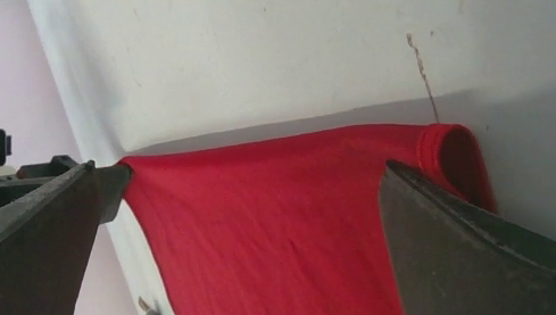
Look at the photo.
Input: For pixel x=448, y=304 and pixel x=310, y=283, whose distance to the camera is larger?
Output: pixel x=310, y=283
Input: please estimate depth for pixel x=421, y=98
Output: 13.3 cm
Input: Estimate how far from the lens pixel x=501, y=265 is.
Output: 8.4 cm
Input: So how far away from us is pixel x=247, y=167 in this picture?
Output: 24.0 cm
Input: distance from camera to pixel x=229, y=158?
Output: 25.6 cm
Input: What distance is pixel x=517, y=200 from the camera at?
Output: 12.0 cm
Input: Give an estimate of the distance between pixel x=310, y=283 and pixel x=247, y=167.
Output: 6.1 cm
